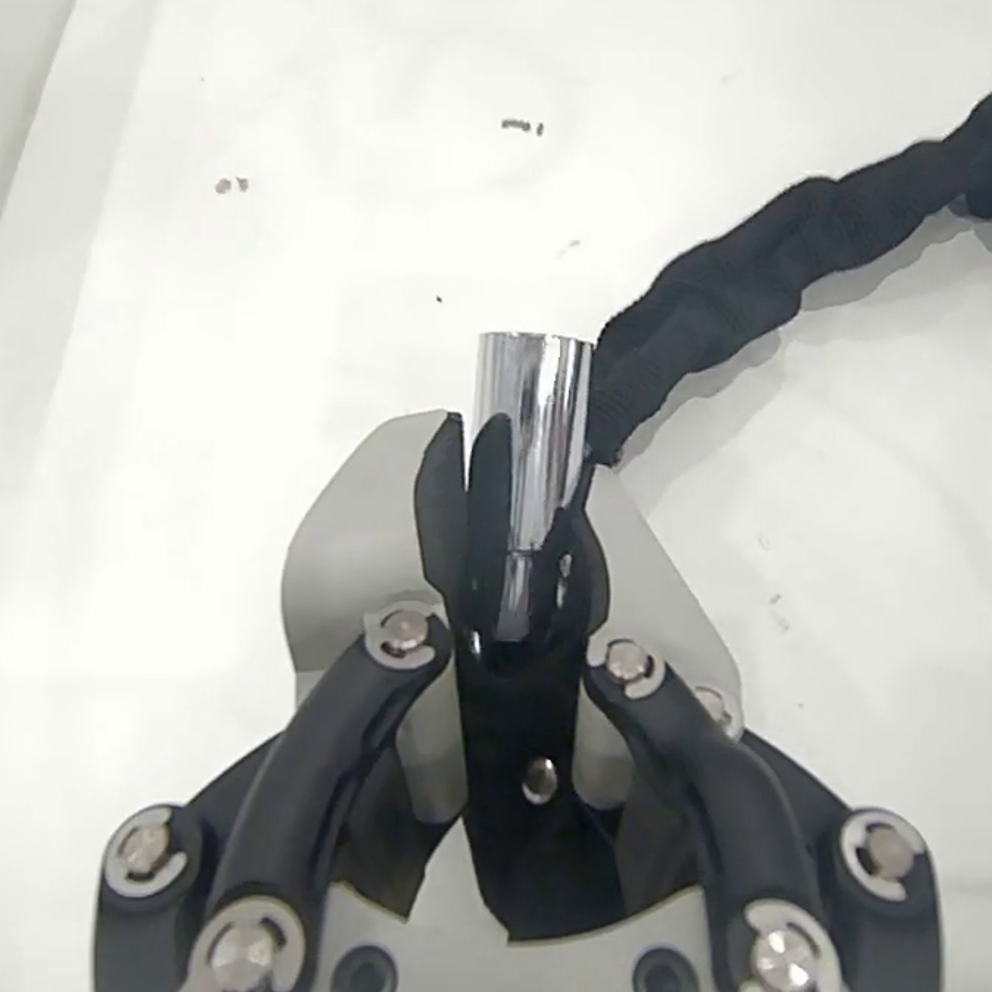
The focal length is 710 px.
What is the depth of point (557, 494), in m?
0.122
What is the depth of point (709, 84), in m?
0.189
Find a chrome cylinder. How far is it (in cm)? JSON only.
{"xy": [537, 379], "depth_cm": 12.2}
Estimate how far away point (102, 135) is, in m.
0.203
